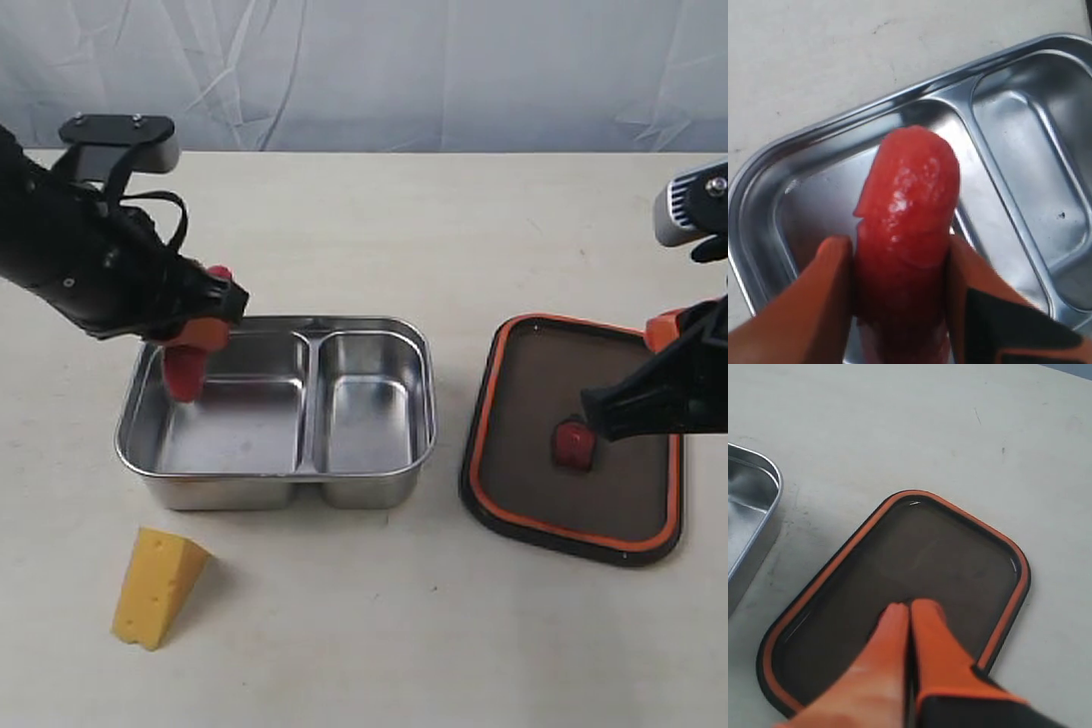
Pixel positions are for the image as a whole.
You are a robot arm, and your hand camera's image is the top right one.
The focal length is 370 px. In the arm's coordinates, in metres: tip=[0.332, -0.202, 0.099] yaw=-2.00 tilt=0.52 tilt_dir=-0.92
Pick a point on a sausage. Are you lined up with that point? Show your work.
Sausage: pixel (908, 182)
Spot straight below the gripper: (850, 235)
Error right in the picture ≈ -0.006 m, ignoring height (the point only appears right of the landing spot because of the viewpoint)
Error up in the picture ≈ 0.025 m
Picture right, in the arm's axes = (cos(yaw), sin(yaw)) = (cos(-2.00), sin(-2.00)) = (-0.416, -0.909)
Picture up, in the arm's axes = (-sin(yaw), cos(yaw)) = (0.909, -0.416)
Move = error right × picture right + error up × picture up = -0.006 × (-0.416, -0.909) + 0.025 × (0.909, -0.416) = (0.025, -0.005) m
Target = tip + move = (0.332, -0.202) + (0.025, -0.005) = (0.357, -0.207) m
Distance to move = √(0.025² + (-0.005)²) = 0.025 m
Lined up (within 0.02 m)? 0.025 ≥ 0.02, so no
